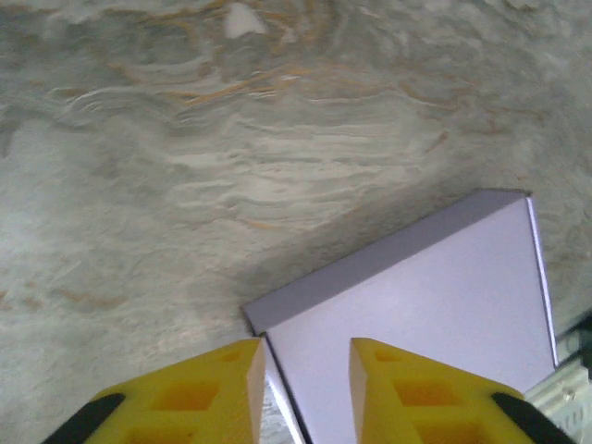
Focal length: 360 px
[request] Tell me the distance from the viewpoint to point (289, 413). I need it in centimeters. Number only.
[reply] 19.7
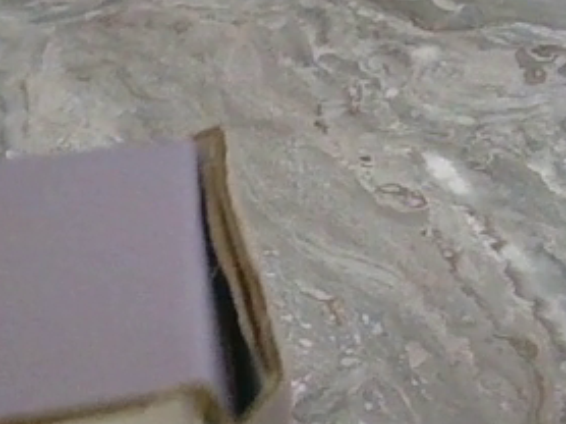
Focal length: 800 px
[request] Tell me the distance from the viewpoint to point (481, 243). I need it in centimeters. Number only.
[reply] 29.4
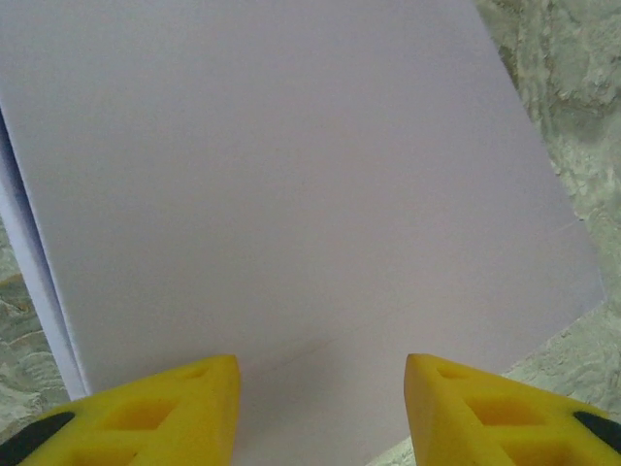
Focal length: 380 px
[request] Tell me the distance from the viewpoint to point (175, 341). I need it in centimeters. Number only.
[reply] 9.4
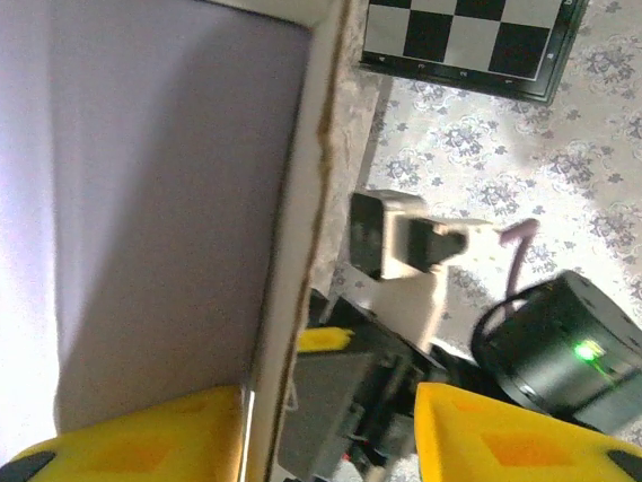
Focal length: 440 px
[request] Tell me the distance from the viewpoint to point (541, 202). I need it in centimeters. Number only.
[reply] 54.0
